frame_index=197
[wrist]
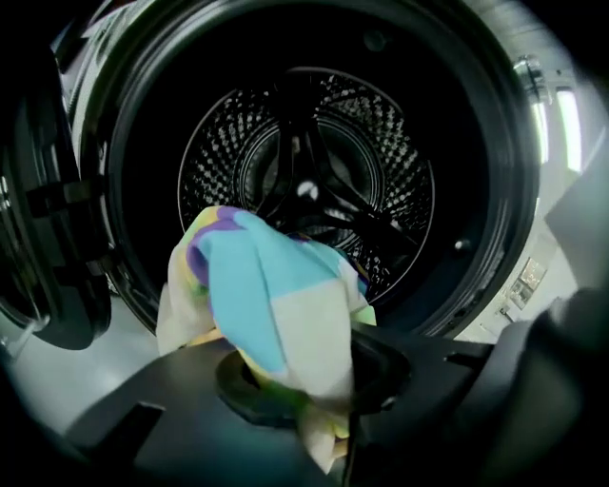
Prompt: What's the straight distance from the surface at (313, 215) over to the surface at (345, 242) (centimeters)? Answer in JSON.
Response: {"estimate_cm": 15.5}

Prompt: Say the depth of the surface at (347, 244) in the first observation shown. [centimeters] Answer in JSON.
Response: {"estimate_cm": 51.8}

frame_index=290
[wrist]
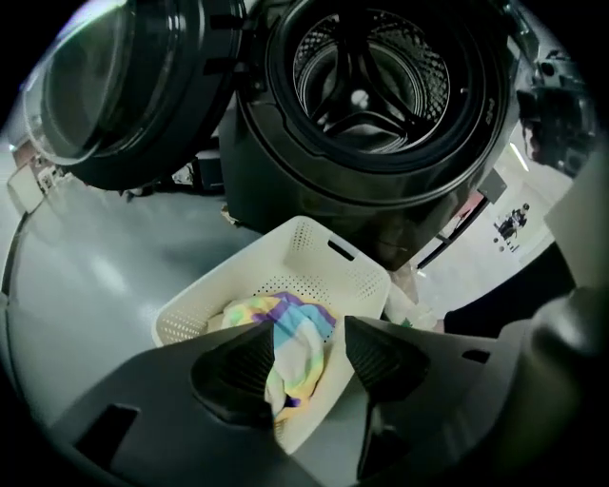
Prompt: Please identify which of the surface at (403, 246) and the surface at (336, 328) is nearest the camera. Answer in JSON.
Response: {"estimate": "surface at (336, 328)"}

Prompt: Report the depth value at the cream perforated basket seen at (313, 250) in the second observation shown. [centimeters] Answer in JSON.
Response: {"estimate_cm": 36.1}

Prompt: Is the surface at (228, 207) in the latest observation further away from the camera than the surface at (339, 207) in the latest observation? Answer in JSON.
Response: {"estimate": true}

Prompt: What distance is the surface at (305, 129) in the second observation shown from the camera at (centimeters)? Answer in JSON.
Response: {"estimate_cm": 22.5}

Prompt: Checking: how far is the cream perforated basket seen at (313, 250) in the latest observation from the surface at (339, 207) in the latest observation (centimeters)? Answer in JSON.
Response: {"estimate_cm": 12.4}

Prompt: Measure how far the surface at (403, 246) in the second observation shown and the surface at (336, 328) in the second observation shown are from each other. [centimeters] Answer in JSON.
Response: {"estimate_cm": 28.9}

